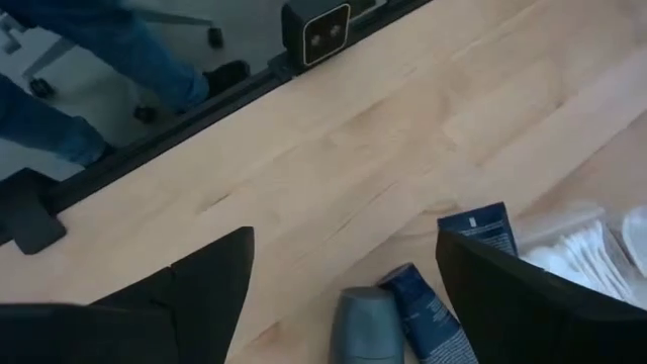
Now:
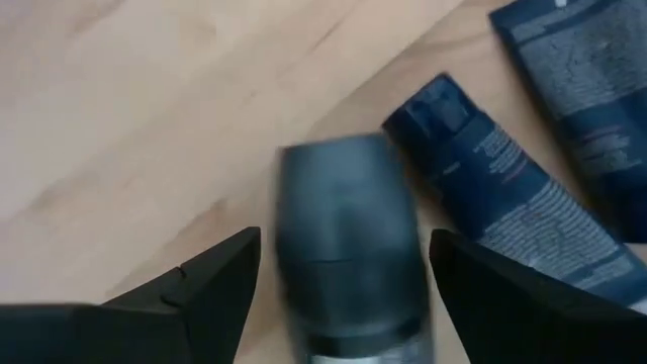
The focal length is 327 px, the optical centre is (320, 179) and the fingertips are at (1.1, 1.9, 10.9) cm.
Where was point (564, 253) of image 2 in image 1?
out of view
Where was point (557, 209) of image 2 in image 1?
[463, 344]
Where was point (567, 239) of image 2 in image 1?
[470, 361]
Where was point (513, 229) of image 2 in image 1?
[444, 353]
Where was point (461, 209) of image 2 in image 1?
[418, 339]
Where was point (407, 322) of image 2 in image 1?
out of view
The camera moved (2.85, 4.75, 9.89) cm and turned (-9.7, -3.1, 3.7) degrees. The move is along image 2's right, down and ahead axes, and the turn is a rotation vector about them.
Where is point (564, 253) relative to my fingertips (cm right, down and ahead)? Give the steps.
In image 1: out of view, so can't triangulate
Depth ≈ 9.8 cm
Right of the camera = (x - centre x) · depth / focal length = (564 - 320) · 9.8 / 327 = 7.3 cm
Down from the camera = (y - centre y) · depth / focal length = (253 - 179) · 9.8 / 327 = 2.2 cm
From the fingertips = (right, down, depth) - fingertips = (7.3, 2.2, 9.8) - (1.1, 1.9, 10.9) = (6.2, 0.3, -1.1) cm
Between the fingers? no
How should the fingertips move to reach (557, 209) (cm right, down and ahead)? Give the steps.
In image 1: (463, 344)
Lens distortion: small
Without the rotation = (463, 344) rotated by (9.7, 3.1, -3.7) degrees = (483, 273)
Parallax in x = 483 - 557 = -74 px
Pixels from centre = 483 - 320 = 163 px
Depth = (focal length · move right - pixels from centre · move ahead) / parallax = (327 · 2.85 - 163 · 9.89) / (-74) = (931.95 - 1612.07) / (-74) = -680.12 / (-74) = 9.2 cm
Right of the camera = (x - centre x) · depth / focal length = (557 - 320) · 9.2 / 327 = 6.7 cm
Down from the camera = (y - centre y) · depth / focal length = (209 - 179) · 9.2 / 327 = 0.8 cm
From the fingertips = (right, down, depth) - fingertips = (6.7, 0.8, 9.2) - (1.1, 1.9, 10.9) = (5.6, -1.1, -1.7) cm
Between the fingers? no
